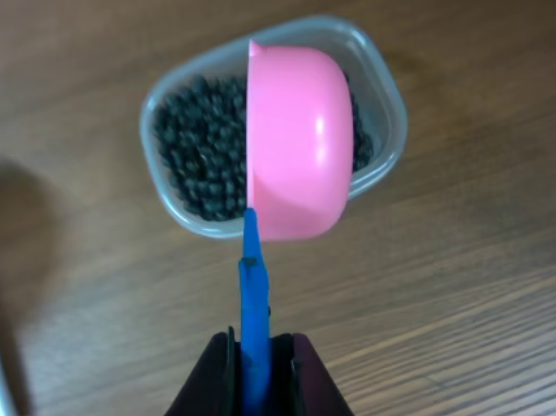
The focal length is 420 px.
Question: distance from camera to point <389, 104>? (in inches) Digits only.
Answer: 10.3

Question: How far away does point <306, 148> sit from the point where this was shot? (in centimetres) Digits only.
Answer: 13.6

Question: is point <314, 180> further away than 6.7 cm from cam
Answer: Yes.

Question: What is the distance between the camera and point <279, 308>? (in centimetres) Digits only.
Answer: 31.3

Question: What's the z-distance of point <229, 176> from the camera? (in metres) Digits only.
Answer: 0.265

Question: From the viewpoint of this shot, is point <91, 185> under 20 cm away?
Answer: No.

